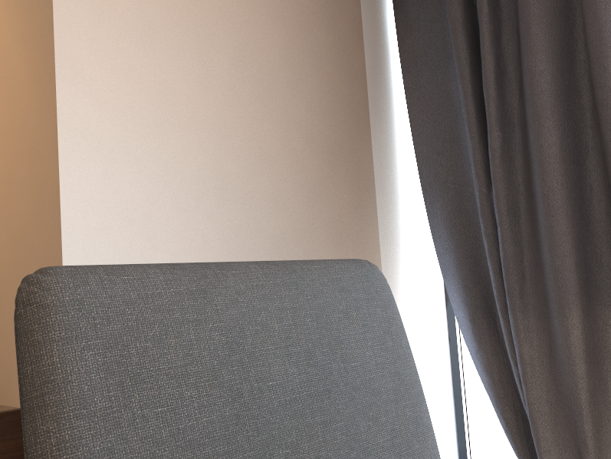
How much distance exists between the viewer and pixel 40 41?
1.81 metres

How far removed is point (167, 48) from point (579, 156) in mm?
1485

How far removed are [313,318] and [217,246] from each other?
1.50 m

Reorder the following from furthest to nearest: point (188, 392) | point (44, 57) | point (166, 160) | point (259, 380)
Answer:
point (166, 160), point (44, 57), point (259, 380), point (188, 392)

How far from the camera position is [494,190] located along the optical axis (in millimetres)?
2572

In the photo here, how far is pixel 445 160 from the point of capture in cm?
287

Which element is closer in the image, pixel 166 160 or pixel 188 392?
pixel 188 392

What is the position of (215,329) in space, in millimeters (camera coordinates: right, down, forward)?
(-68, 76, 516)

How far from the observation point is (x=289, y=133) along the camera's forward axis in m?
2.37

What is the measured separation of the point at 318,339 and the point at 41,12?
155 cm

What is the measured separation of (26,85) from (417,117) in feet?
5.33

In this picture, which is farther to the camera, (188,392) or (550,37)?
(550,37)

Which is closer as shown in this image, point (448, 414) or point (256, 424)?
point (256, 424)

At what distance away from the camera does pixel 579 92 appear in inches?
96.4

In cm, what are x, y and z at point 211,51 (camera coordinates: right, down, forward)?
(-29, -56, 214)

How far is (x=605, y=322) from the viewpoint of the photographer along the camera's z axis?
2301 millimetres

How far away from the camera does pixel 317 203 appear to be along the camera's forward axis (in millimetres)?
2437

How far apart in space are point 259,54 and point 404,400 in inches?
72.7

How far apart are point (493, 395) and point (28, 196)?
1.86 meters

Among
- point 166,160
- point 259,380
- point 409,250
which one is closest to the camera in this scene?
point 259,380

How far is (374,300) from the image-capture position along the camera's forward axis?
653 millimetres

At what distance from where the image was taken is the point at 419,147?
2.91m

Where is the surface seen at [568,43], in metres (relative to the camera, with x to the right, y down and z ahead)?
(0.99, -0.70, 2.47)
